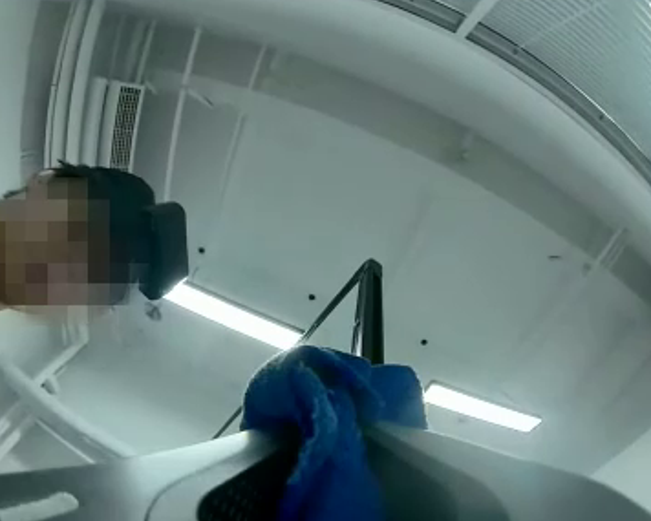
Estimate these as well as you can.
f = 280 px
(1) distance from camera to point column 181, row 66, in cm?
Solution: about 166.1 centimetres
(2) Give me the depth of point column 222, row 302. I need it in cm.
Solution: about 160.9 centimetres
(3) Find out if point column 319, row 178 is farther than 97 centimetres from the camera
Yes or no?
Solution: yes
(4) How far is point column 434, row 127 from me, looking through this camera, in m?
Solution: about 1.598 metres
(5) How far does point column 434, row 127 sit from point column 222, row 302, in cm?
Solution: about 170.5 centimetres
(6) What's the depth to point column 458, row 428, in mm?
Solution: about 2098 millimetres
